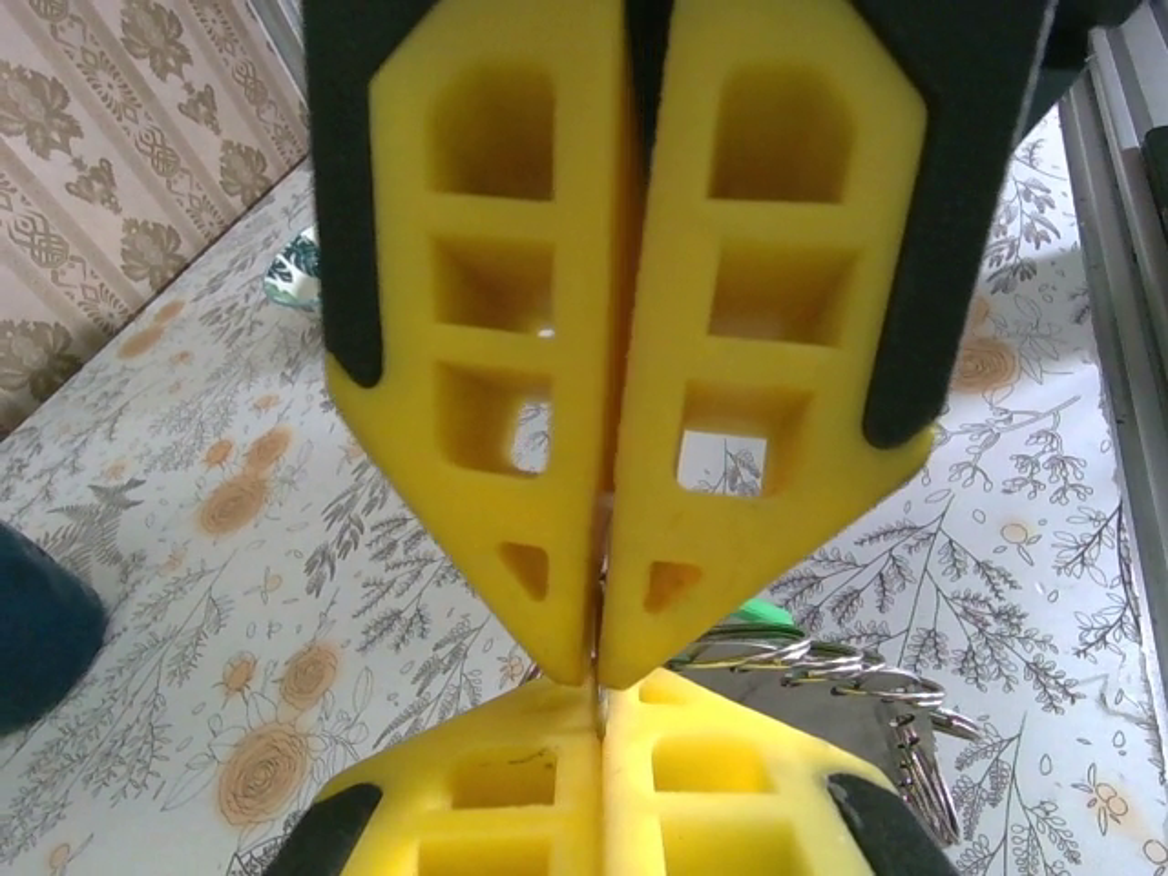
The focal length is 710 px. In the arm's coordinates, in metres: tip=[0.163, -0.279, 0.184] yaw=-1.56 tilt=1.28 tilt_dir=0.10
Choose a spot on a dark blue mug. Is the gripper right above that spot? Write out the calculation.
Dark blue mug: at (50, 612)
Going straight down, the gripper lands at: (603, 699)
Gap right in the picture ≈ -0.304 m
Gap up in the picture ≈ 0.141 m
Picture right, in the arm's axes = (cos(yaw), sin(yaw)) = (cos(-1.56), sin(-1.56)) = (0.011, -1.000)
Picture up, in the arm's axes = (-sin(yaw), cos(yaw)) = (1.000, 0.011)
Move = gap right · picture right + gap up · picture up = -0.304 · (0.011, -1.000) + 0.141 · (1.000, 0.011) = (0.138, 0.306) m
Target = tip + move = (0.163, -0.279) + (0.138, 0.306) = (0.301, 0.027) m
Distance to move = √(0.138² + 0.306²) = 0.336 m
Lined up (within 0.02 m)? 0.336 ≥ 0.02, so no
